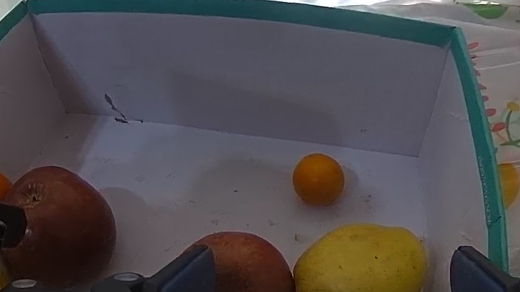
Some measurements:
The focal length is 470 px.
Reading the image line by line, starting at the top like a page of text, which of the yellow fruit located at (362, 278) or the small orange located at (318, 179) comes later?
the yellow fruit

After flipping this image so top swaps with bottom, is the teal-rimmed white box located at (481, 121) on the right or left?
right

Want the teal-rimmed white box located at (481, 121) closer to the image centre? Push it from which side, left or right?
right

